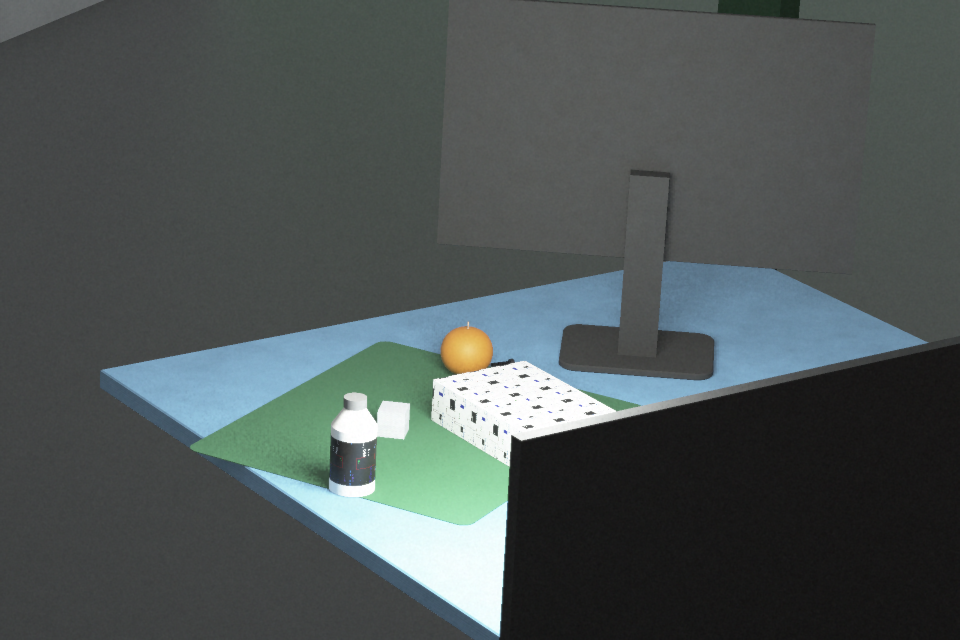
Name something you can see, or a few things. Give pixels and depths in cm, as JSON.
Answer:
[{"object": "bottle", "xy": [353, 449], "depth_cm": 437.1}, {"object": "box", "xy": [506, 405], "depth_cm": 455.5}]

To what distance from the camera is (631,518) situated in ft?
13.302

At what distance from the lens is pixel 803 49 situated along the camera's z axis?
474.9 cm

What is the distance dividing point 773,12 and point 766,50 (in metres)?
1.538

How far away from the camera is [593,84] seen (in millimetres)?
4790

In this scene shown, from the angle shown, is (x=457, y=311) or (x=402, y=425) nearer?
(x=402, y=425)

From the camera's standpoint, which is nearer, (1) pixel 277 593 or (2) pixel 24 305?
(1) pixel 277 593

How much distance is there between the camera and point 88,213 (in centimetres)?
756.2

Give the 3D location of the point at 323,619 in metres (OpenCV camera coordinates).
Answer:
(-0.260, 0.497, 5.687)

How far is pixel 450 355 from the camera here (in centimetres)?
478.0

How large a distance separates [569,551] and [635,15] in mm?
1018

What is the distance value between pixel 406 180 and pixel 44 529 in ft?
6.987

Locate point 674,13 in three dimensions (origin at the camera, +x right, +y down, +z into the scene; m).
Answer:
(0.269, -0.424, 4.746)

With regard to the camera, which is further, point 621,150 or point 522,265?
point 522,265

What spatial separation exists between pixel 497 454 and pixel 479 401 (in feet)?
0.263

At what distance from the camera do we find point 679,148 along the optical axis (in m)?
4.812

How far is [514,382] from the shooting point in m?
4.635

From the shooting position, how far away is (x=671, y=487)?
4.076 metres
